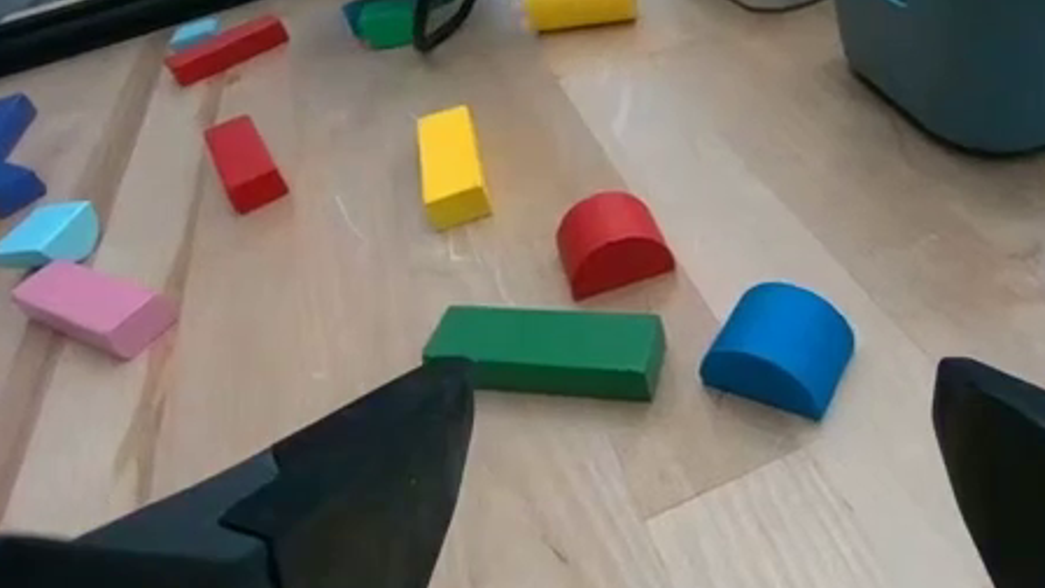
To carry something from the green bar over to the blue half-round block located at 780,348, which direction in the camera image does the arm travel, right or left? right
Which one, the blue half-round block located at 780,348 or the green bar, is not the leftmost of the two? the blue half-round block
